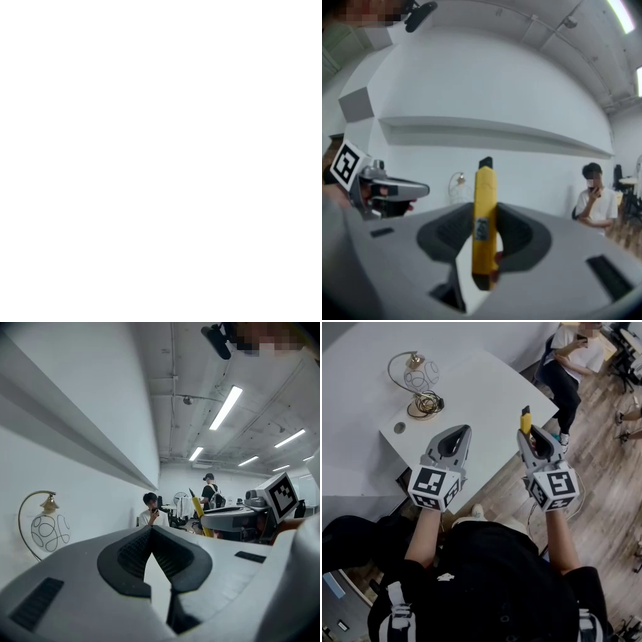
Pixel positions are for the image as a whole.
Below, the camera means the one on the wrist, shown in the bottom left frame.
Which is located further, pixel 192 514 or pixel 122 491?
pixel 192 514

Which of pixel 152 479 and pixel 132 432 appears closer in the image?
pixel 132 432

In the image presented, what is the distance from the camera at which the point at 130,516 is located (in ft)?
4.542

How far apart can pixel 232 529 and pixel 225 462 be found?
217.20 inches

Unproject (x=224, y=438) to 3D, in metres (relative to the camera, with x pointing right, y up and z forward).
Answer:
(2.436, 1.613, 3.045)

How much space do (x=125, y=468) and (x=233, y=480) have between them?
5986 millimetres

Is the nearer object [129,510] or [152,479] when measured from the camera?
[129,510]

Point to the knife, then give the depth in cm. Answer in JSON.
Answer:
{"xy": [200, 515], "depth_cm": 18.6}

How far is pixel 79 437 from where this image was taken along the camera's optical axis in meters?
0.404

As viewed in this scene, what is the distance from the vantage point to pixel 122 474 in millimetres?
1058

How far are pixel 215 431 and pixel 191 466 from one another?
8.211 ft

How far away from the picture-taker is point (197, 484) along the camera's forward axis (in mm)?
4925

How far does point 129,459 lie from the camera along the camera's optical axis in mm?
824

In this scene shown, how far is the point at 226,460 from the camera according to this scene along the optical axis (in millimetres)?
4393

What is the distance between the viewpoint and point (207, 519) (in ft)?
0.565

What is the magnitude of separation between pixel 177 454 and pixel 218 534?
15.523 ft

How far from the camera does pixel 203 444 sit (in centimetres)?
362.3

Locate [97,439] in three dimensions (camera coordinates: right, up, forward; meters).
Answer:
(-0.370, 0.258, 0.461)
